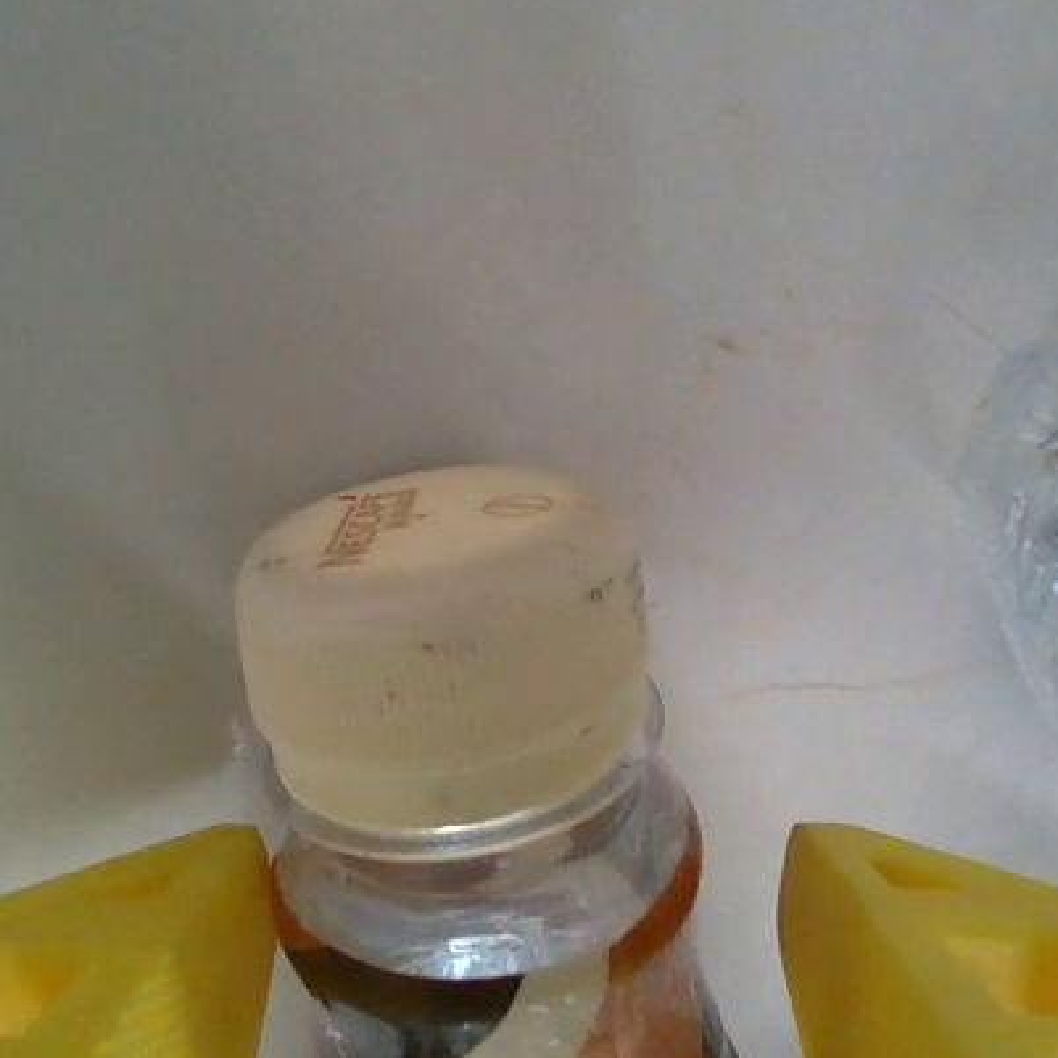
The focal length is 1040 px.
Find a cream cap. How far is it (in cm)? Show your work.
Location: (444, 623)
Edges: (247, 674), (641, 621)
Apparent size = sqrt((641 - 247)^2 + (674 - 621)^2) = 398 px
True size: about 2.9 cm
Distance = focal length * true size / apparent size = 1040 * 2.9 / 398 = 7.6 cm
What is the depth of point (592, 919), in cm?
7.6
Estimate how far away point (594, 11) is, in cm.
8.6
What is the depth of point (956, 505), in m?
0.125
